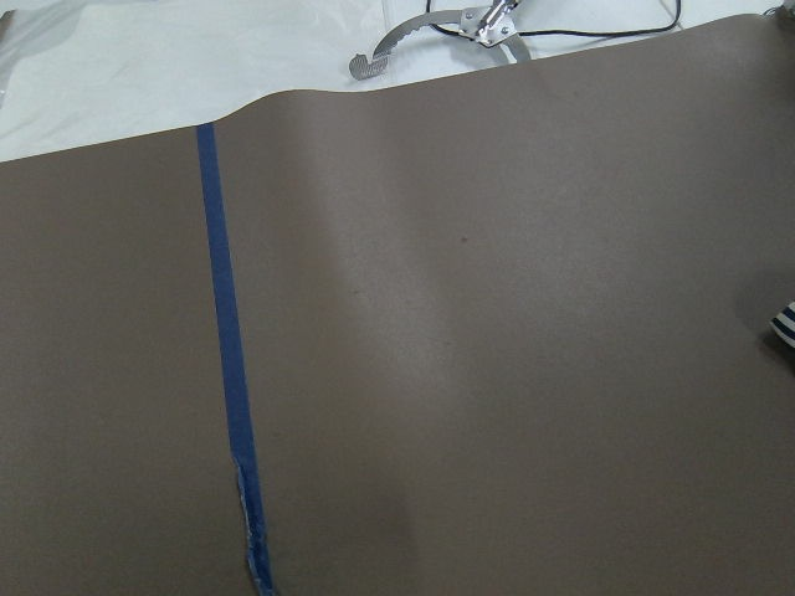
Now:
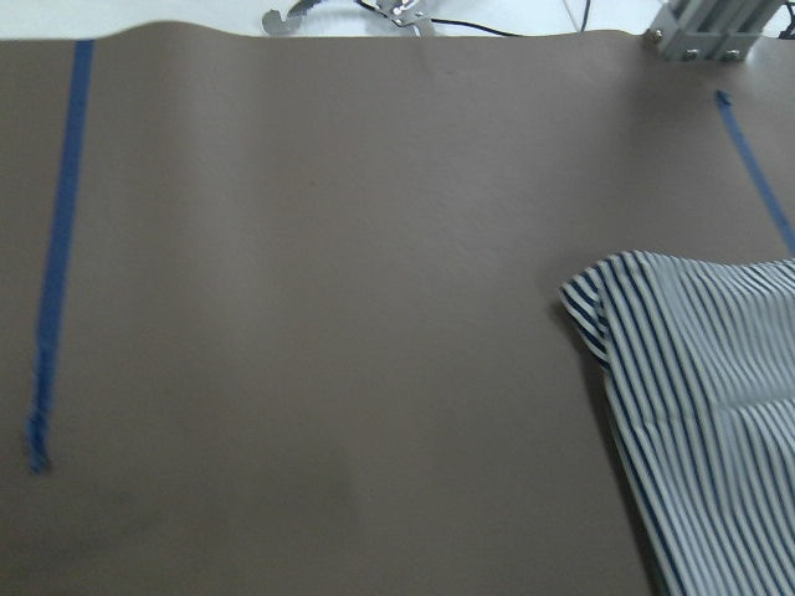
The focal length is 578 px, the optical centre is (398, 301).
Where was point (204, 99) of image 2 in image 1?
[337, 169]
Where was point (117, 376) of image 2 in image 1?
[321, 486]
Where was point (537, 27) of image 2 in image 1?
[628, 21]
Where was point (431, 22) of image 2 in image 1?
[520, 37]
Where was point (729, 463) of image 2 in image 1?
out of view
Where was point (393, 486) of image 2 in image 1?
[640, 574]
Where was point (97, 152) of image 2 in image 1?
[245, 244]
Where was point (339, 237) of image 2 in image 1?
[510, 296]
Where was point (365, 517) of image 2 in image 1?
out of view
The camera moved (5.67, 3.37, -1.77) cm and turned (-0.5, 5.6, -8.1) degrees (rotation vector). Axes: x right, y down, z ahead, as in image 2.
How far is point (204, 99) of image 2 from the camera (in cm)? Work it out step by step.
In image 1: (337, 169)
Lens distortion: small
Corrected for the turn = (337, 169) rotated by (0.5, -5.6, 8.1) degrees = (299, 150)
Shift in x = 299 - 204 = 95 px
Pixels from centre = 299 - 398 = -99 px
Depth = (focal length · move right - pixels from centre · move ahead) / shift = (578 · 5.67 - (-99) · (-1.77)) / 95 = (3277.26 - 175.23) / 95 = 3102.03 / 95 = 32.7 cm
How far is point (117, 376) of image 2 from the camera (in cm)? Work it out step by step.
In image 1: (321, 486)
Lens distortion: small
Corrected for the turn = (321, 486) rotated by (0.5, -5.6, 8.1) degrees = (237, 467)
Shift in x = 237 - 117 = 120 px
Pixels from centre = 237 - 398 = -161 px
Depth = (focal length · move right - pixels from centre · move ahead) / shift = (578 · 5.67 - (-161) · (-1.77)) / 120 = (3277.26 - 284.97) / 120 = 2992.29 / 120 = 24.9 cm
